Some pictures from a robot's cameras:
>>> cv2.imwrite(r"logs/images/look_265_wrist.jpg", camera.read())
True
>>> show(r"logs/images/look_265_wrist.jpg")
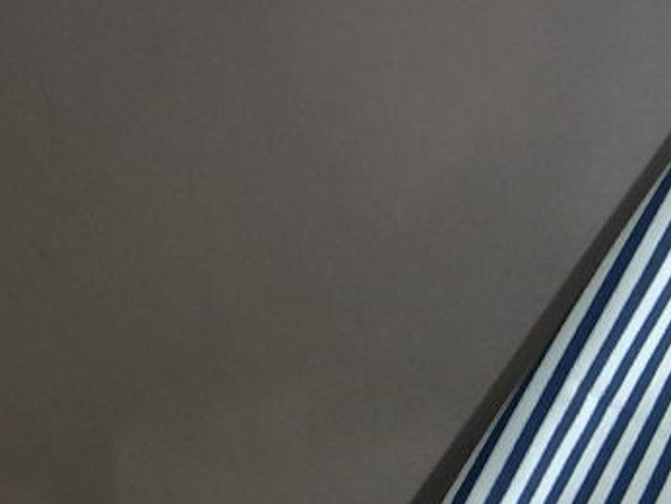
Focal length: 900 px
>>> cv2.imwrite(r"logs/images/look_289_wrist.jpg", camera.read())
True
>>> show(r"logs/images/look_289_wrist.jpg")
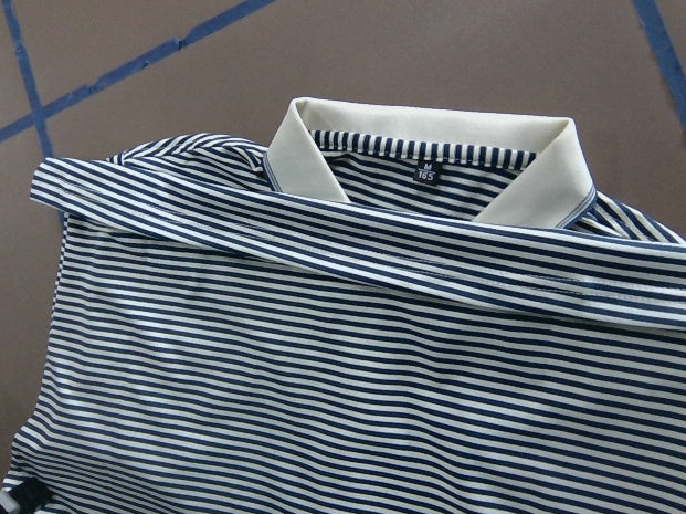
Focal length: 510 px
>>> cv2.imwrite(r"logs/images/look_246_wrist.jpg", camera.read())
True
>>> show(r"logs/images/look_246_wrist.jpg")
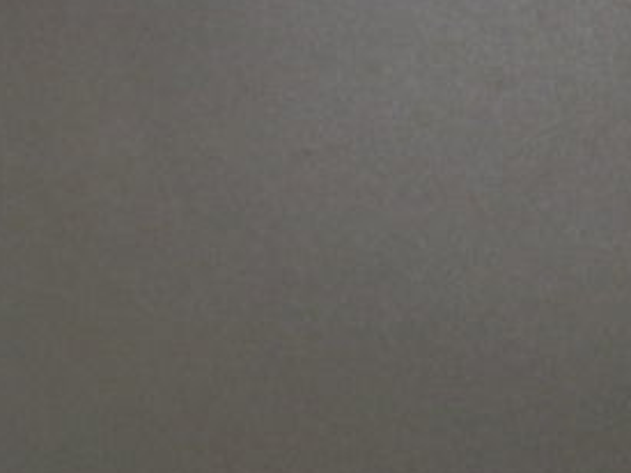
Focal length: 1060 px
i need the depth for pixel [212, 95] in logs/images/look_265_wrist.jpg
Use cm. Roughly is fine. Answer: 20
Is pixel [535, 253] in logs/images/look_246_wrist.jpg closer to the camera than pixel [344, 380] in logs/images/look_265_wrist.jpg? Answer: no
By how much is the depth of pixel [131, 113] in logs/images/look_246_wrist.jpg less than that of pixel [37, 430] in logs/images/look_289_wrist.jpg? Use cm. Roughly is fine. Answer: 9
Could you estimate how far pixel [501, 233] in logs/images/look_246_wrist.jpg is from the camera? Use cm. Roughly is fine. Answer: 25
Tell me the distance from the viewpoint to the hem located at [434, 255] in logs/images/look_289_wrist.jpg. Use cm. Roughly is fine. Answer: 27
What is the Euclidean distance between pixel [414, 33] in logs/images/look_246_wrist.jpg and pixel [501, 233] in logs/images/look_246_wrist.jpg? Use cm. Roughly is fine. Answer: 5
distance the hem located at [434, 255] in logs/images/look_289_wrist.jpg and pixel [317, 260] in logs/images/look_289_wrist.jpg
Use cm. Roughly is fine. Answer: 7
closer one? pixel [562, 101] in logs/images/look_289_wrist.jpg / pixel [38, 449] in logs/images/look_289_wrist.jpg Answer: pixel [562, 101] in logs/images/look_289_wrist.jpg
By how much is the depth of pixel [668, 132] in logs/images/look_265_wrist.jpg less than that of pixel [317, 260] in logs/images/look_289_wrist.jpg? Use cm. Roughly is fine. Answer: 9
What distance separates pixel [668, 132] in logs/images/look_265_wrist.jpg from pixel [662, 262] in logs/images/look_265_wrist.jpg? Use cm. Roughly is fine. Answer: 3
